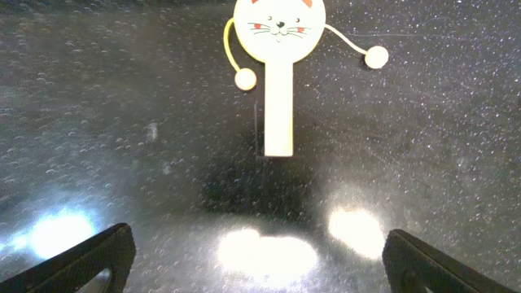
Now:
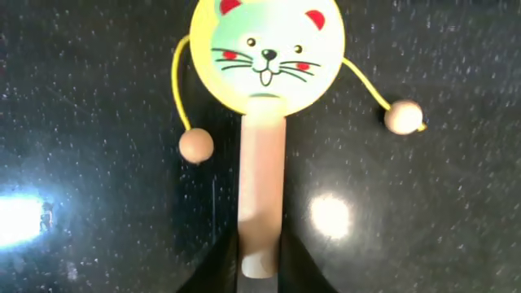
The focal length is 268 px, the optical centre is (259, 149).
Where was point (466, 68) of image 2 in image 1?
[415, 24]
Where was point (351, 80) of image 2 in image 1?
[337, 37]
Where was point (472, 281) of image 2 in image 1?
[440, 171]
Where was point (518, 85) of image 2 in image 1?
[453, 33]
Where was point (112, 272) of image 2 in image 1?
[191, 168]
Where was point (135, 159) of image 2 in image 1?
[205, 93]
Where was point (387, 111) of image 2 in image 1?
[365, 55]
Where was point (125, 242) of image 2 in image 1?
[199, 147]
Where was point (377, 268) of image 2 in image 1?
[369, 162]
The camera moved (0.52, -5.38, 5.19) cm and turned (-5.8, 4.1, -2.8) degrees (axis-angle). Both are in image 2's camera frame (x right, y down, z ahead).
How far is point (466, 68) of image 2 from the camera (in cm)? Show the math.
In image 1: (415, 24)
Lens distortion: small
With the camera's turn undone = (415, 24) rotated by (5.8, -4.1, 2.8) degrees = (404, 3)
Disparity in y = 3 - 68 = -65 px
Pixels from centre = 3 - 149 = -146 px
Depth = (focal length · move down - pixels from centre · move ahead) / disparity = (268 · (-5.38) - (-146) · 5.19) / (-65) = (-1441.84 - (-757.74)) / (-65) = -684.1 / (-65) = 10.5 cm
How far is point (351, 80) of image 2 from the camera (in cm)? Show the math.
In image 1: (337, 37)
Lens distortion: small
With the camera's turn undone = (337, 37) rotated by (5.8, -4.1, 2.8) degrees = (326, 10)
Disparity in y = 10 - 80 = -70 px
Pixels from centre = 10 - 149 = -139 px
Depth = (focal length · move down - pixels from centre · move ahead) / disparity = (268 · (-5.38) - (-139) · 5.19) / (-70) = (-1441.84 - (-721.41)) / (-70) = -720.43 / (-70) = 10.3 cm
